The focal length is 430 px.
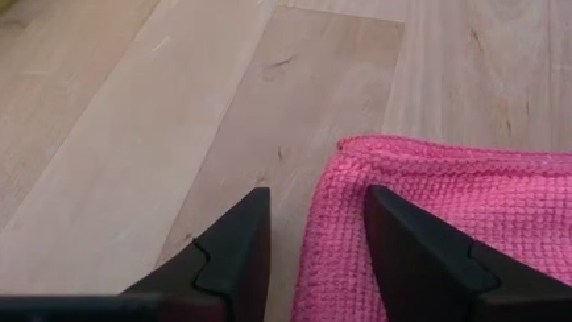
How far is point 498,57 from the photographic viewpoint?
126mm

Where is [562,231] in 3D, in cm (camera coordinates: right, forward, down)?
(6.3, 9.9, 1.6)

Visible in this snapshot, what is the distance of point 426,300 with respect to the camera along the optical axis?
2.93 inches

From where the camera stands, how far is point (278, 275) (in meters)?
0.100

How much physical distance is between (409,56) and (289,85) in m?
0.038

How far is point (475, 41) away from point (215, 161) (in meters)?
0.087

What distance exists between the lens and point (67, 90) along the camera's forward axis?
0.433 feet

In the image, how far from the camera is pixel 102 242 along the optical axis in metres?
0.108

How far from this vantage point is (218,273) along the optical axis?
6.4 cm

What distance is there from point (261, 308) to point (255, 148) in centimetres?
4.4

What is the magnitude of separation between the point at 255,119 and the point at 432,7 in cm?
7.1

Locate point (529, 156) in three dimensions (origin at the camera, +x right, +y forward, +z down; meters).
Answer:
(0.060, 0.106, -0.001)

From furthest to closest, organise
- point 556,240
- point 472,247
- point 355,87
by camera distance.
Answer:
1. point 355,87
2. point 556,240
3. point 472,247

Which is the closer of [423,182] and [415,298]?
[415,298]

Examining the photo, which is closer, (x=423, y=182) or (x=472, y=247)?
(x=472, y=247)

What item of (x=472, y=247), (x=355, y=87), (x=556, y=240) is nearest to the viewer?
(x=472, y=247)

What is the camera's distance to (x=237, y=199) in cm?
11.0

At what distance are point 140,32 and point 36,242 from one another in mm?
74

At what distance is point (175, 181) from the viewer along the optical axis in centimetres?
11.4

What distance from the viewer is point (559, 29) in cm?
13.0

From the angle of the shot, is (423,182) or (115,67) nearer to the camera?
(423,182)

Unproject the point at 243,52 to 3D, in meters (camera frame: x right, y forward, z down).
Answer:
(-0.014, 0.134, -0.035)

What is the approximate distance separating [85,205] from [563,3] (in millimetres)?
158
